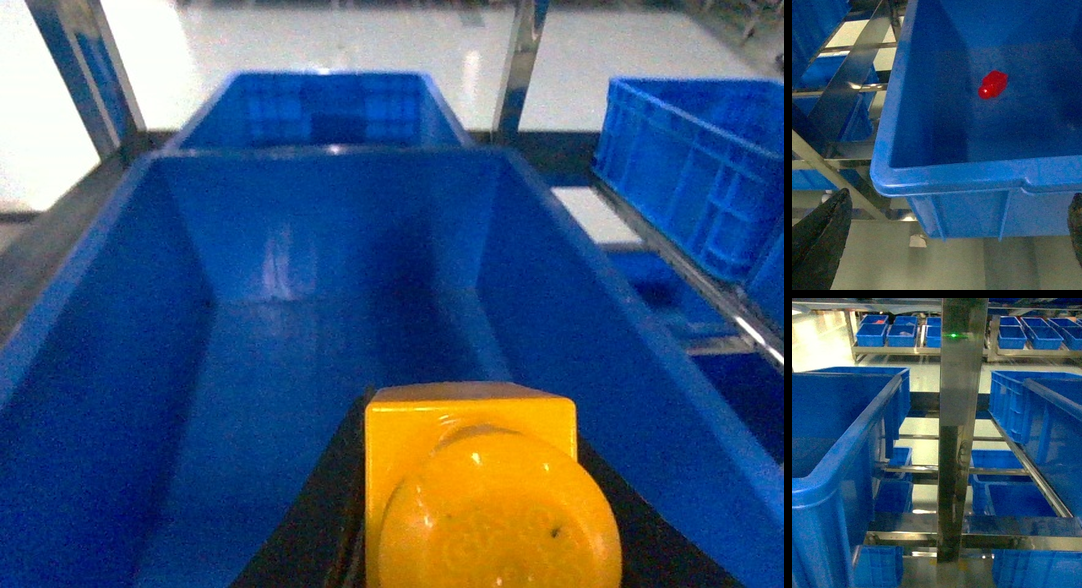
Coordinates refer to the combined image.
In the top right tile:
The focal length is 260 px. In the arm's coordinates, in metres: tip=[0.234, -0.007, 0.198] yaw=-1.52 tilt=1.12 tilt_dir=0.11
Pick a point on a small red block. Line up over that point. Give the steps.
Small red block: pixel (991, 84)
Where the gripper would land: (970, 275)
Gap right in the image ~ 0.060 m
Gap up in the image ~ 0.326 m
Image right, in the arm's axes = (cos(yaw), sin(yaw)) = (cos(-1.52), sin(-1.52)) = (0.051, -0.999)
Image up, in the arm's axes = (-sin(yaw), cos(yaw)) = (0.999, 0.051)
Move = gap right * image right + gap up * image up = 0.060 * (0.051, -0.999) + 0.326 * (0.999, 0.051) = (0.329, -0.043) m
Target = tip + move = (0.234, -0.007) + (0.329, -0.043) = (0.563, -0.050) m
Distance to move = sqrt(0.329**2 + (-0.043)**2) = 0.332 m
Lined up to begin with (within 0.02 m)? 0.332 >= 0.02, so no
